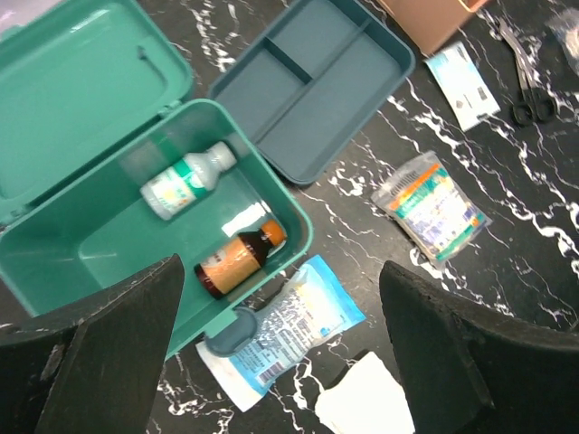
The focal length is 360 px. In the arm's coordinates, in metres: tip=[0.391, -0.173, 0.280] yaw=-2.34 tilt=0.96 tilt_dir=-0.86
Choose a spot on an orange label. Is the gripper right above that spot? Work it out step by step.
Orange label: at (237, 260)
Going straight down, the gripper lands at: (255, 255)
Offset right in the picture ~ -0.018 m
Offset up in the picture ~ -0.005 m
Picture right, in the arm's axes = (cos(yaw), sin(yaw)) = (cos(-2.34), sin(-2.34)) = (-0.696, -0.718)
Picture up, in the arm's axes = (-sin(yaw), cos(yaw)) = (0.718, -0.696)
Move = offset right * picture right + offset up * picture up = -0.018 * (-0.696, -0.718) + (-0.005) * (0.718, -0.696) = (0.009, 0.016) m
Target = tip + move = (0.391, -0.173) + (0.009, 0.016) = (0.400, -0.157) m
Distance to move = sqrt(0.009**2 + 0.016**2) = 0.018 m
Lined up (within 0.02 m)? 0.018 < 0.02, so yes
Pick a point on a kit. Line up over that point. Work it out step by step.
Kit: at (80, 244)
Going straight down, the gripper lands at: (255, 255)
Offset right in the picture ~ -0.191 m
Offset up in the picture ~ 0.010 m
Picture right, in the arm's axes = (cos(yaw), sin(yaw)) = (cos(-2.34), sin(-2.34)) = (-0.696, -0.718)
Picture up, in the arm's axes = (-sin(yaw), cos(yaw)) = (0.718, -0.696)
Move = offset right * picture right + offset up * picture up = -0.191 * (-0.696, -0.718) + 0.010 * (0.718, -0.696) = (0.140, 0.130) m
Target = tip + move = (0.391, -0.173) + (0.140, 0.130) = (0.531, -0.043) m
Distance to move = sqrt(0.140**2 + 0.130**2) = 0.191 m
Lined up to begin with (within 0.02 m)? 0.191 >= 0.02, so no
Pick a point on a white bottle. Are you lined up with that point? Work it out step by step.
White bottle: at (185, 181)
Going straight down, the gripper lands at: (255, 255)
Offset right in the picture ~ -0.072 m
Offset up in the picture ~ 0.075 m
Picture right, in the arm's axes = (cos(yaw), sin(yaw)) = (cos(-2.34), sin(-2.34)) = (-0.696, -0.718)
Picture up, in the arm's axes = (-sin(yaw), cos(yaw)) = (0.718, -0.696)
Move = offset right * picture right + offset up * picture up = -0.072 * (-0.696, -0.718) + 0.075 * (0.718, -0.696) = (0.104, -0.001) m
Target = tip + move = (0.391, -0.173) + (0.104, -0.001) = (0.495, -0.174) m
Distance to move = sqrt(0.104**2 + (-0.001)**2) = 0.104 m
Lined up (within 0.02 m)? 0.104 >= 0.02, so no
